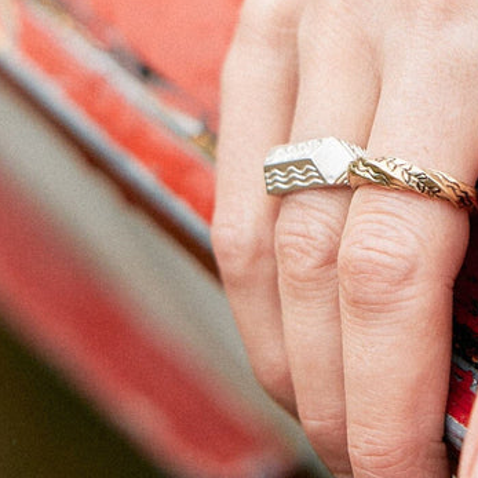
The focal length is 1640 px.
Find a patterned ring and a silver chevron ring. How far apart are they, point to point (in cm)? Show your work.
Patterned ring: at (412, 179), depth ≈ 24.1 cm
Silver chevron ring: at (309, 164), depth ≈ 25.2 cm
Gap across the image ≈ 1.6 cm
Depth gap = 25.2 - 24.1 = 1.1 cm
Straight-line distance = √(gap across the image² + depth gap²) = √(1.6² + 1.1²) = 1.9 cm
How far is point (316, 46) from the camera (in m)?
0.262
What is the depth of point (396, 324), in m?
0.241
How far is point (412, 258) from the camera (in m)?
0.240
